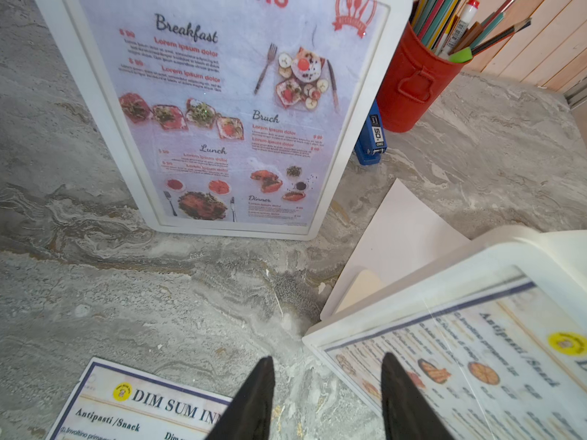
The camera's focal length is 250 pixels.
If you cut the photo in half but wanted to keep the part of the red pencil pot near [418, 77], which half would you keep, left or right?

right

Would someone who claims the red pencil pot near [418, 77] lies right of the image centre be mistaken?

no

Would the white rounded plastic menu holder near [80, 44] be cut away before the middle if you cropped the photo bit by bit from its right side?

no

